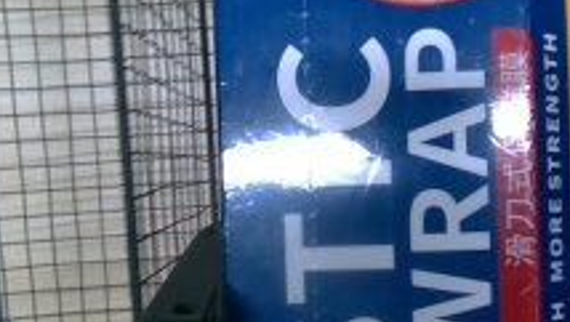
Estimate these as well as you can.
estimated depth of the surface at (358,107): 7.4 centimeters.
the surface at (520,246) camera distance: 7.0 centimeters.
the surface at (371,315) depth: 7.1 centimeters.
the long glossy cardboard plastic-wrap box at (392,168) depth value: 7.2 centimeters.
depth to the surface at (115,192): 34.8 centimeters.
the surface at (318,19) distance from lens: 7.5 centimeters.
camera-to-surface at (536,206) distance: 7.0 centimeters.
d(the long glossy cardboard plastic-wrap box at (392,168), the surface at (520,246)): 1.9 centimeters.
